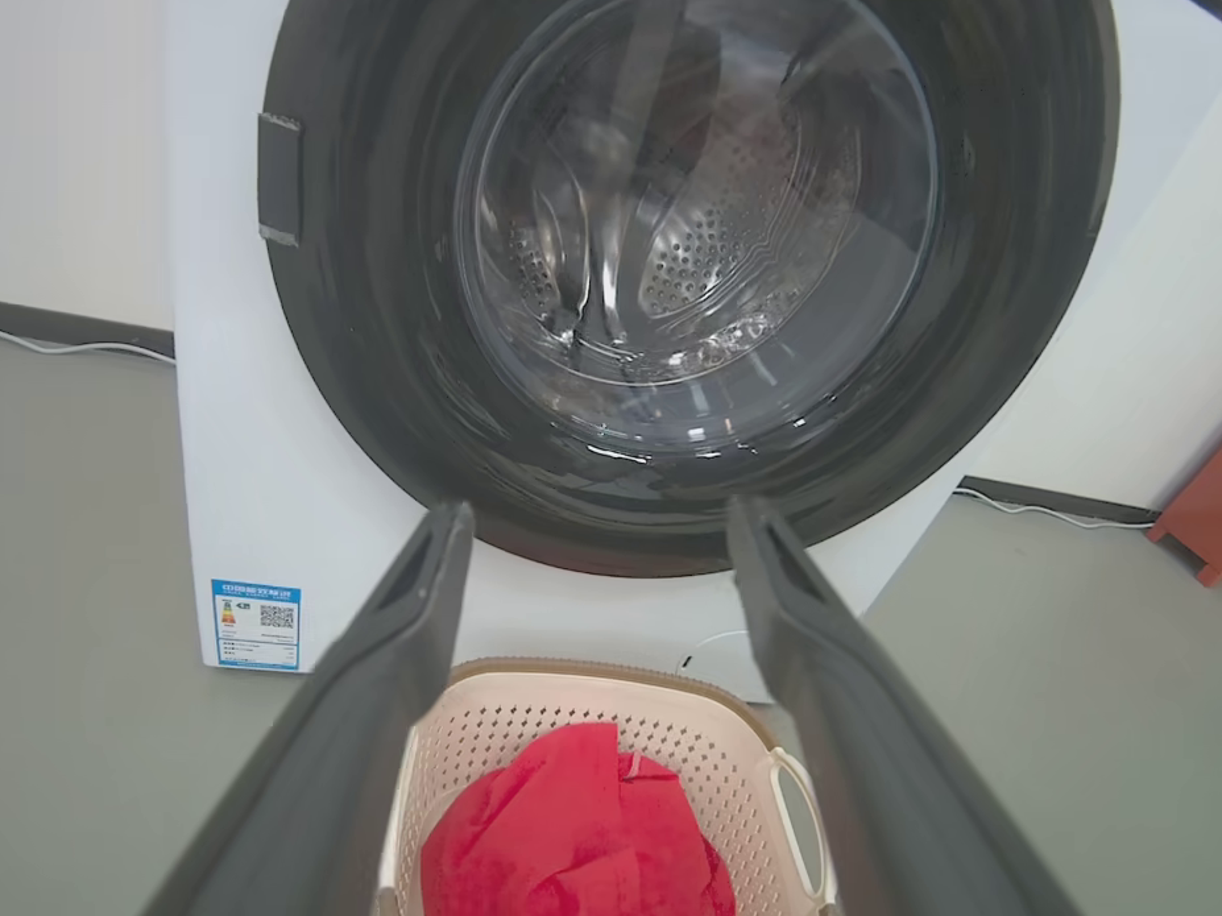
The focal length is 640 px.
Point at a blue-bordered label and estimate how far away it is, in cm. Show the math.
Location: (256, 610)
Edge pixels: (215, 624), (298, 626)
Apparent size = sqrt((298 - 215)**2 + (626 - 624)**2) = 83 px
True size ~ 6.6 cm
Depth = focal length * true size / apparent size = 640 * 6.6 / 83 = 50.9 cm
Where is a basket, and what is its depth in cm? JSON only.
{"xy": [690, 726], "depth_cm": 52.4}
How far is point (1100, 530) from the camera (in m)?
1.237
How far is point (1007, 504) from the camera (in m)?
1.192
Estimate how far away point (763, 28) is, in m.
0.339
